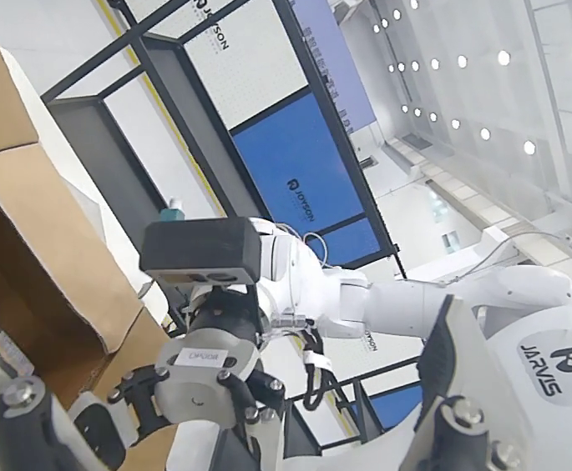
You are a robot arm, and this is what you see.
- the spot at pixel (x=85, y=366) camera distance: 15.6 in
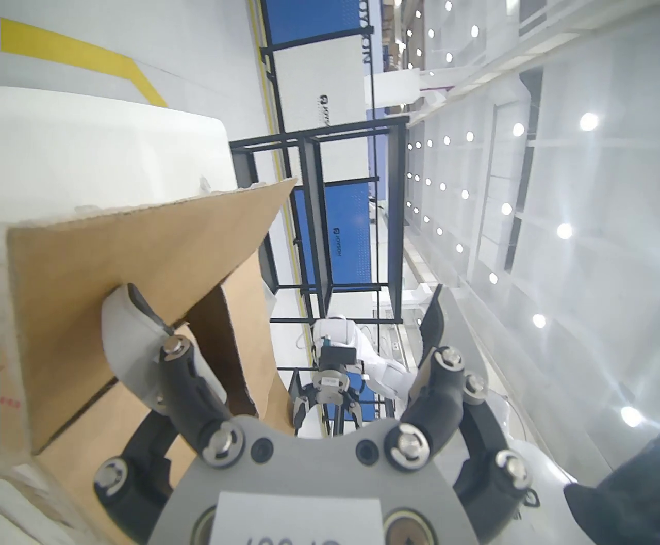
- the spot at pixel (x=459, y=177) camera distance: 226.2 in
